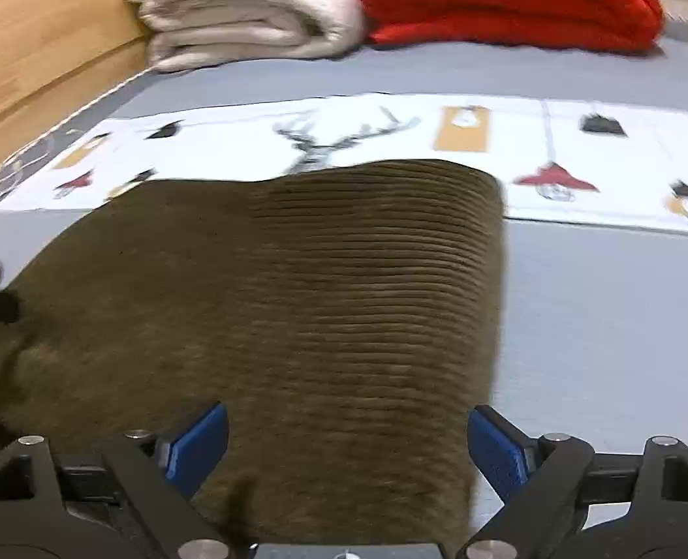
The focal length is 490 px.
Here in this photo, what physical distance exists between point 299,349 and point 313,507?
8.4 cm

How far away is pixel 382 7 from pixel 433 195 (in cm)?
71.5

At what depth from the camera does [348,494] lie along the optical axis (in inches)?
6.77

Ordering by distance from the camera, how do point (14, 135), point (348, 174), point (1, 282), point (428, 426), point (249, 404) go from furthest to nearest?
point (14, 135) → point (1, 282) → point (348, 174) → point (249, 404) → point (428, 426)

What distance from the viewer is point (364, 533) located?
0.158 m

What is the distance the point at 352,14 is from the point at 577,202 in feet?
2.170

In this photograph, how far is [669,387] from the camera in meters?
0.226

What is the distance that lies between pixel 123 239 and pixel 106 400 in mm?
133

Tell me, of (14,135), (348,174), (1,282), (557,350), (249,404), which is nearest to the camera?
(249,404)

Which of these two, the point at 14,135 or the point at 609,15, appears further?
the point at 14,135

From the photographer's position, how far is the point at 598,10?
2.249 ft

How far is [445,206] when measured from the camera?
0.940 feet

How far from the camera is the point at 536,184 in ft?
1.345

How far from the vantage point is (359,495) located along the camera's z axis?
170mm

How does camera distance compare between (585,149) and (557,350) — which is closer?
(557,350)

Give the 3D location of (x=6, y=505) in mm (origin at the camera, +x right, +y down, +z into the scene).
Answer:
(-52, 34, 56)

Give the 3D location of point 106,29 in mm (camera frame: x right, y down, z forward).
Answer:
(-559, -597, 951)

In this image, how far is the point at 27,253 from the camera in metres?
0.481

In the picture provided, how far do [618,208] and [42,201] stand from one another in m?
0.696

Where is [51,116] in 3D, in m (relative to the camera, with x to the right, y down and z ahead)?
(-0.623, -0.354, 0.871)

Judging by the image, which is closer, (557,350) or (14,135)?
(557,350)

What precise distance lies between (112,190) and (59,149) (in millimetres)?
321

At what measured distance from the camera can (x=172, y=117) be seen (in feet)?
2.466
